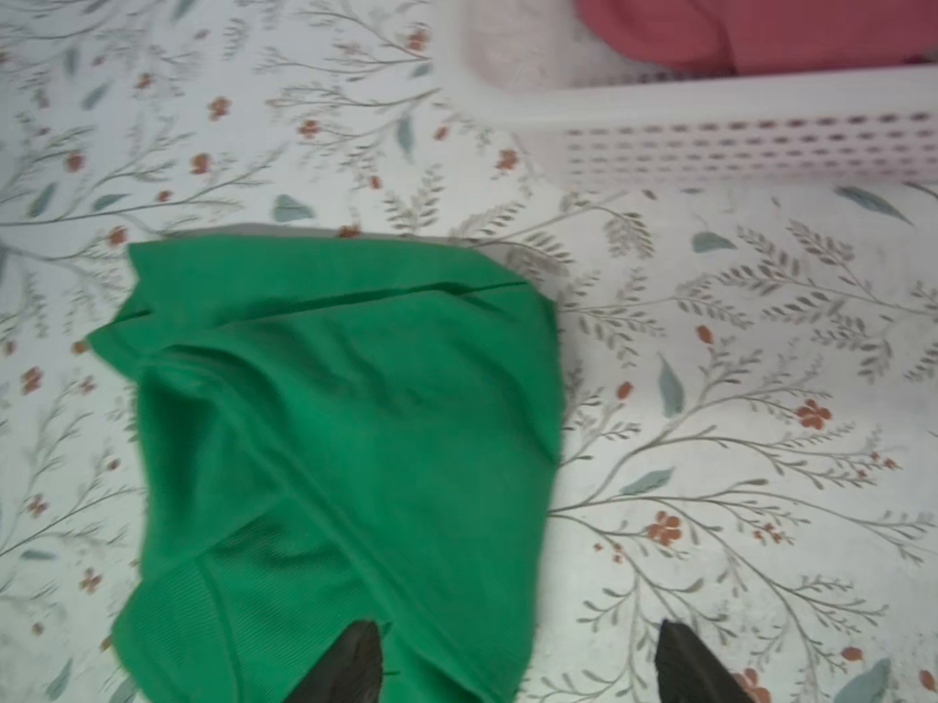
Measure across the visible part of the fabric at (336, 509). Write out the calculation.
True span ≈ 19.1 cm
Edges: (146, 524), (549, 493)
Apparent span = √((549 − 146)² + (524 − 493)²) = 404 px
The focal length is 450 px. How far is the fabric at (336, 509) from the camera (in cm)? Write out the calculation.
Distance = focal length × true span ÷ apparent span = 450 × 19.1 ÷ 404 = 21.3 cm
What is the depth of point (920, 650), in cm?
20.2
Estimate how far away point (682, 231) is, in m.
0.25
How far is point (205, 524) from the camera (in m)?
0.21
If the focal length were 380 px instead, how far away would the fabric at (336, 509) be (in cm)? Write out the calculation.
Distance = focal length × true span ÷ apparent span = 380 × 19.1 ÷ 404 = 18.0 cm
